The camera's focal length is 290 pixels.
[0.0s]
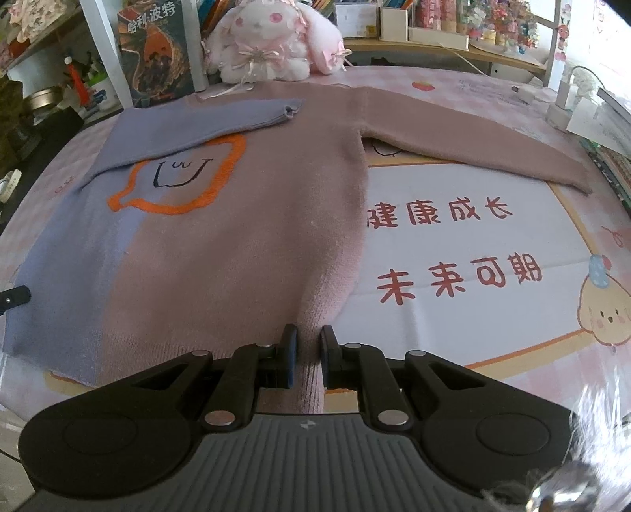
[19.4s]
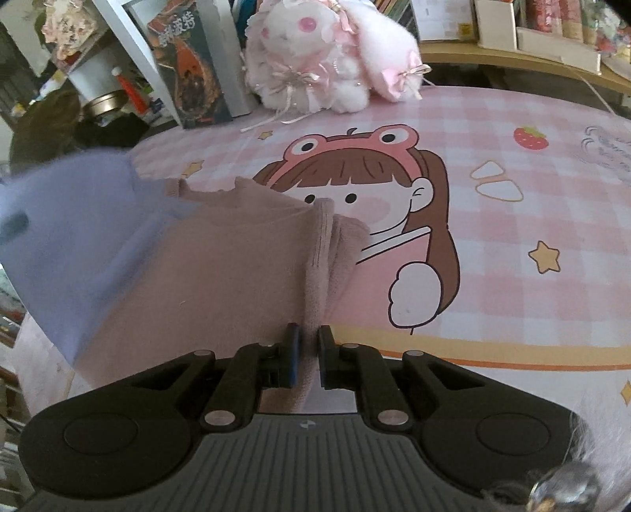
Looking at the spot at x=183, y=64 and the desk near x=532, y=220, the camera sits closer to the desk near x=532, y=220.
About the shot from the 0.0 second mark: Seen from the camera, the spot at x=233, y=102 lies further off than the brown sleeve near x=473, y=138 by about 10.3 centimetres.
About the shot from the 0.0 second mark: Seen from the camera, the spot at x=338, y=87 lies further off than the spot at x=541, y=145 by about 9.6 centimetres.
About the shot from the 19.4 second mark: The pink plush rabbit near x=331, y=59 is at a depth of 25.7 centimetres.
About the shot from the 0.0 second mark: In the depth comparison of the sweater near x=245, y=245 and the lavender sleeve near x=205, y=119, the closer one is the sweater.
